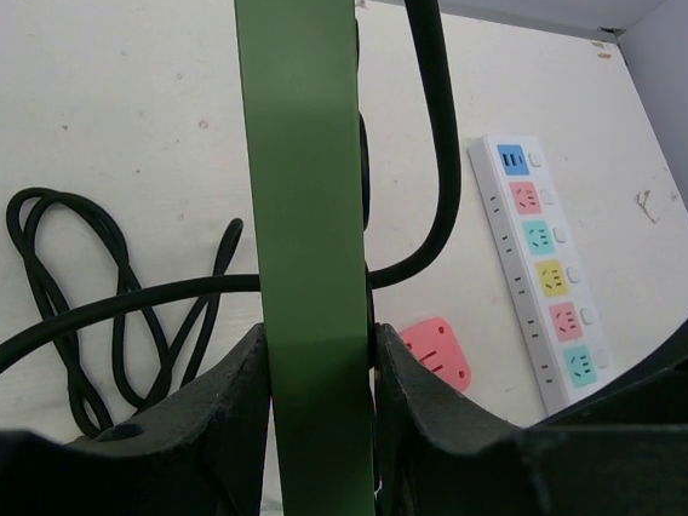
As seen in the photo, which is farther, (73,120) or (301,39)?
(73,120)

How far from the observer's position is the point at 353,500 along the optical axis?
0.14 meters

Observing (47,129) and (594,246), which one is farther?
(594,246)

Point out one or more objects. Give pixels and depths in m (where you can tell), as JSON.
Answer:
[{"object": "coiled black cord", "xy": [124, 275]}, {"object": "pink adapter", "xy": [439, 350], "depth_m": 0.391}, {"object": "white power strip", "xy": [542, 270], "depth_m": 0.445}]

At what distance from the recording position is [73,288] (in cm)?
30.9

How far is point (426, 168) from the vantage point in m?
0.46

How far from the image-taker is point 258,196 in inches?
4.58

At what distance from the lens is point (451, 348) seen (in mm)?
395

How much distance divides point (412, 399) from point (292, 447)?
59 millimetres

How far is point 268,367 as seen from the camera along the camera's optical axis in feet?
0.42

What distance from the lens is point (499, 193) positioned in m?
0.46

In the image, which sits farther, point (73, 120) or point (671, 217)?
point (671, 217)

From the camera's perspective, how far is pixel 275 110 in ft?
0.37

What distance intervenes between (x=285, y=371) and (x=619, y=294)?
0.52m

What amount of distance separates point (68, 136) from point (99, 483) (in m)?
0.35

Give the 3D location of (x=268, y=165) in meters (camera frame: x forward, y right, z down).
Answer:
(0.115, -0.018, -0.023)

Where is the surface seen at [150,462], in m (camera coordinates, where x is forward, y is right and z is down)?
(0.053, -0.022, 0.023)

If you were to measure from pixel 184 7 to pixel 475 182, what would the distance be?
31.8 cm
